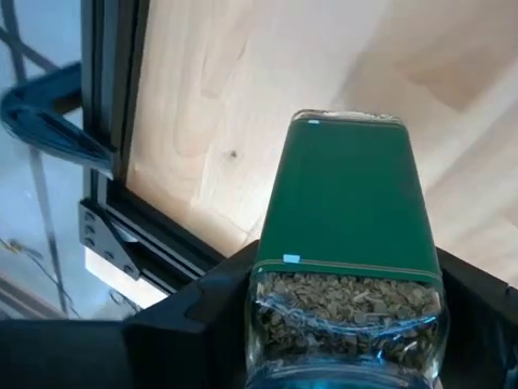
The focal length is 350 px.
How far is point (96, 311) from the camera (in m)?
3.073
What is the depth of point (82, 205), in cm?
25.9
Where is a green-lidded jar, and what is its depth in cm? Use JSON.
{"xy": [349, 313], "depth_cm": 6.6}
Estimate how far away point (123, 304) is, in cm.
267.3
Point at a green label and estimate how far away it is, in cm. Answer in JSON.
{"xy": [345, 226], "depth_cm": 7.9}
